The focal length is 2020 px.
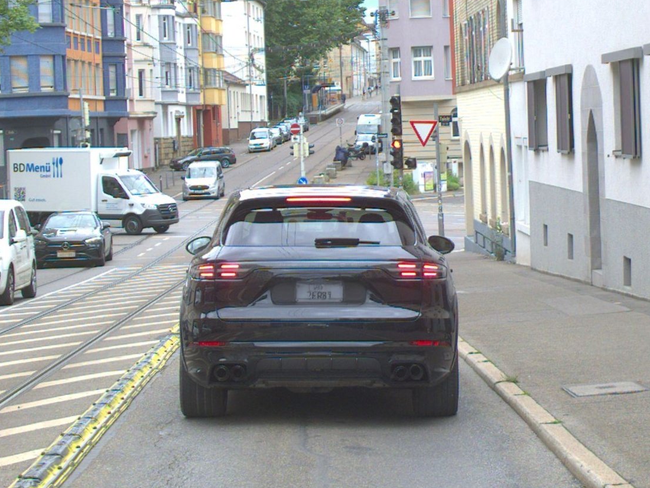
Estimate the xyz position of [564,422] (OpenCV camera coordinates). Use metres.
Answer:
(1.63, 1.20, 13.80)

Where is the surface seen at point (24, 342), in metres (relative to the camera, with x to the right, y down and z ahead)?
(-3.58, 1.17, 24.18)

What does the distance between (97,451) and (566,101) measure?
22749 millimetres

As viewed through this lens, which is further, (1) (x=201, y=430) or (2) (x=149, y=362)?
(2) (x=149, y=362)

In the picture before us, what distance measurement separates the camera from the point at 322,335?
1322cm

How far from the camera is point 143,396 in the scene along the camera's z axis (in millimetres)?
16178

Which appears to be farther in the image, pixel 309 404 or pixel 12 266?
pixel 12 266

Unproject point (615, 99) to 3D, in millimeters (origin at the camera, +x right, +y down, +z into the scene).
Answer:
(4127, -2032, 28692)

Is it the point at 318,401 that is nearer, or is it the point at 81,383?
the point at 318,401

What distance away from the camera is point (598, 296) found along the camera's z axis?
28511 mm

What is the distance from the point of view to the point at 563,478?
38.4 feet

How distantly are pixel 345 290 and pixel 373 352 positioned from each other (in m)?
0.45

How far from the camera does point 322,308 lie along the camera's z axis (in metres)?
13.3

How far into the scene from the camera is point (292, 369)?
1338 centimetres

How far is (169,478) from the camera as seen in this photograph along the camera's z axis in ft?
38.7

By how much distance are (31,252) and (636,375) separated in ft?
61.6

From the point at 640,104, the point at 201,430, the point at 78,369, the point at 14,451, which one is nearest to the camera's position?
the point at 14,451

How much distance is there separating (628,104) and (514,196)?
18788mm

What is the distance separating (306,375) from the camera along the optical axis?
43.7ft

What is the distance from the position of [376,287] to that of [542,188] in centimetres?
2722

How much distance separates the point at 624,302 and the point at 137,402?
12.0 meters

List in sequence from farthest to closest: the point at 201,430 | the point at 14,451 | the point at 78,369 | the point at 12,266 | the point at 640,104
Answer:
the point at 12,266 > the point at 640,104 > the point at 78,369 > the point at 201,430 > the point at 14,451

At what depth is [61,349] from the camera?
74.5 ft
